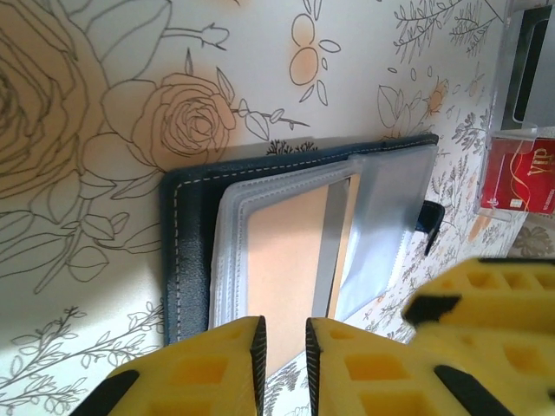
From the camera's viewpoint, the farther of the point at (212, 49) and the point at (339, 148) is the point at (339, 148).
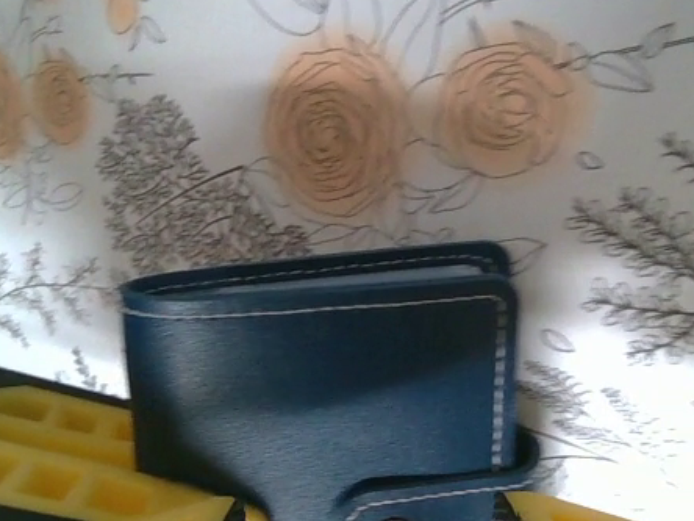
From the camera's viewpoint, the farther of the point at (96, 58) and the point at (488, 107) is the point at (96, 58).
